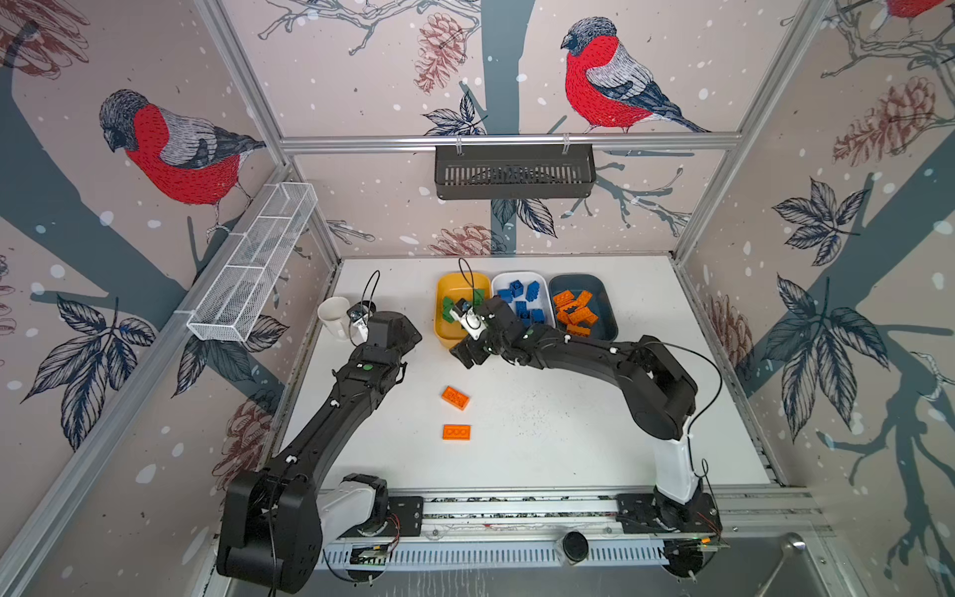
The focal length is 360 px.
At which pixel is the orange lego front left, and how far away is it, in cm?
(451, 431), 85.4 cm
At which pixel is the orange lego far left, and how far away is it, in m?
(452, 396), 0.907 m
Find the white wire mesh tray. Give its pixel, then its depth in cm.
(277, 218), 89.4 cm
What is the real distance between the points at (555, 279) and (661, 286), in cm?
36.1
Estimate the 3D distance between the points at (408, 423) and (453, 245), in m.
0.61
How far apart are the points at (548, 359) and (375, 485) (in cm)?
38.5
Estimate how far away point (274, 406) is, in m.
0.94
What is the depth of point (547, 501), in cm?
77.8
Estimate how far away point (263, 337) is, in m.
0.90
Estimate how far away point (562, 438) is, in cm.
85.4
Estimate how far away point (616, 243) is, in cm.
125.2
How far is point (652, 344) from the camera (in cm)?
54.1
